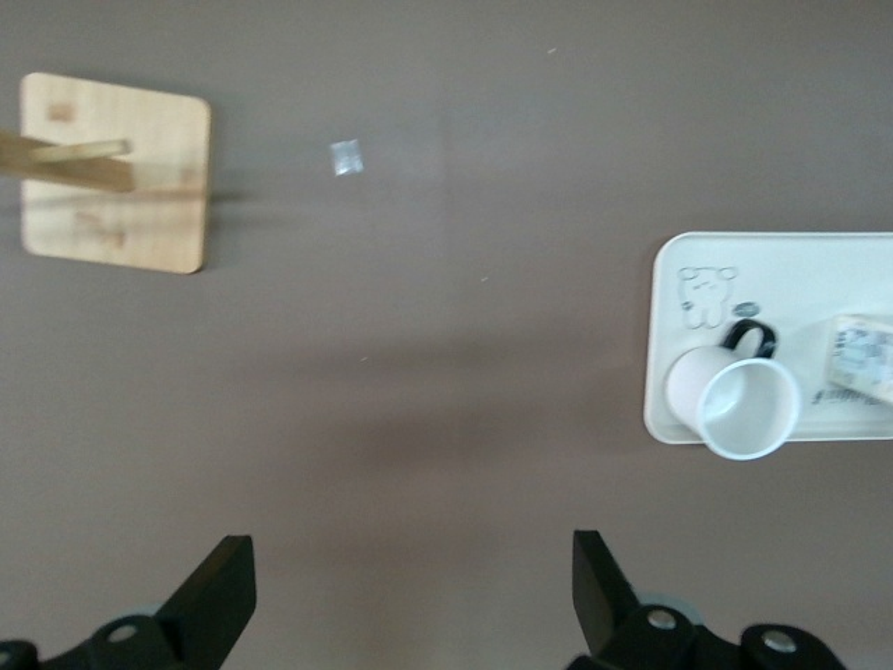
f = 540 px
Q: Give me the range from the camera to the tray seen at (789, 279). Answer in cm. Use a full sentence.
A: Relative to the camera, the tray seen at (789, 279) sits at a depth of 54.9 cm.
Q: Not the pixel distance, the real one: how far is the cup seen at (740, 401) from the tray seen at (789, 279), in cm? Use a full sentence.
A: The distance separating the cup seen at (740, 401) and the tray seen at (789, 279) is roughly 13.4 cm.
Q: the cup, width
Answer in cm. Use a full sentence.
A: In reality, the cup is 10.0 cm wide.
